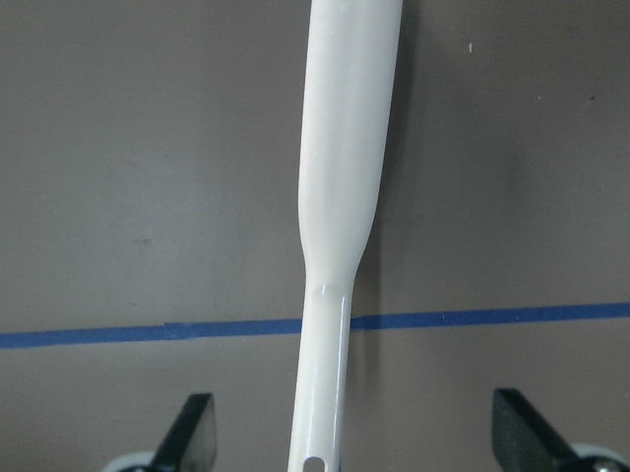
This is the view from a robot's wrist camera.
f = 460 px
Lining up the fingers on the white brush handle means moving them 0.3 cm right and 14.1 cm up.
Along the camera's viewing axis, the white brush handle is 19.3 cm out.
